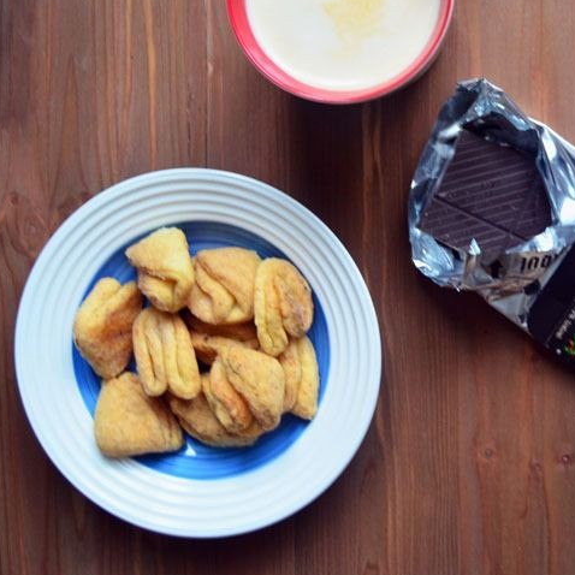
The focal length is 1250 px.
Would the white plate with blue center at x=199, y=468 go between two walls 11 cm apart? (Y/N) N
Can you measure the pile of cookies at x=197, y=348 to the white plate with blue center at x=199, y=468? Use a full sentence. Between the pile of cookies at x=197, y=348 and the white plate with blue center at x=199, y=468, the distance is 5.5 cm.
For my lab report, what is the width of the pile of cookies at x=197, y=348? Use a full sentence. The span of the pile of cookies at x=197, y=348 from edge to edge is 9.7 cm.
